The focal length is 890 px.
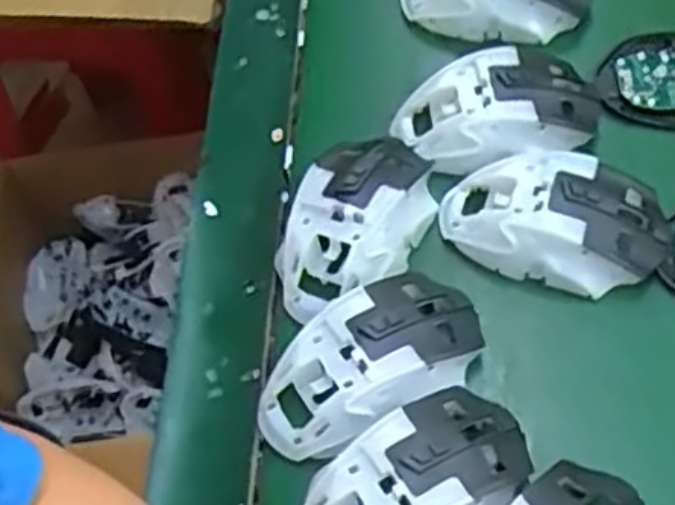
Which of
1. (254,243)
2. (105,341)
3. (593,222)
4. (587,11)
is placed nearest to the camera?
(593,222)

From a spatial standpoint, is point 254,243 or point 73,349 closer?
point 254,243

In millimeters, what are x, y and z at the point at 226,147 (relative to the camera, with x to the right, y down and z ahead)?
(-64, -60, 532)

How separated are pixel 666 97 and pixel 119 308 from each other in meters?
0.64

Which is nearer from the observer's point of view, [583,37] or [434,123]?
[434,123]

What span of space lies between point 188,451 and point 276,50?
0.880 feet

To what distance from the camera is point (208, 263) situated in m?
0.49

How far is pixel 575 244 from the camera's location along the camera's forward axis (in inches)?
17.50

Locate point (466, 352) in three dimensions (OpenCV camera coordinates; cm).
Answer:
(6.2, 4.8, 42.7)

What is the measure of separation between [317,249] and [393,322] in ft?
0.22

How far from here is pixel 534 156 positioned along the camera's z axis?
0.47 m

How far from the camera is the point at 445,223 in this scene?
18.90 inches

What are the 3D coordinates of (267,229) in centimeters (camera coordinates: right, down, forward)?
(-3.8, -1.2, 49.0)

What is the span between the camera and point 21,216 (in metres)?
1.09

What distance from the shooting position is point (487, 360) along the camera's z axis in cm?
44.4

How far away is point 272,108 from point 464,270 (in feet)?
0.50

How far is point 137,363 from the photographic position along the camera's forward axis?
37.06 inches

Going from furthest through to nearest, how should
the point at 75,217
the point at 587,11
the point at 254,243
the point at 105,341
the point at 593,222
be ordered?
1. the point at 75,217
2. the point at 105,341
3. the point at 587,11
4. the point at 254,243
5. the point at 593,222

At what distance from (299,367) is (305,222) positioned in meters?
0.08

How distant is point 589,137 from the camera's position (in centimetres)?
50.2

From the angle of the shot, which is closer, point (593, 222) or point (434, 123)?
point (593, 222)

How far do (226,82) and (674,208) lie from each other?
0.27 meters

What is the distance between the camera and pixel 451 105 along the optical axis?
1.651ft
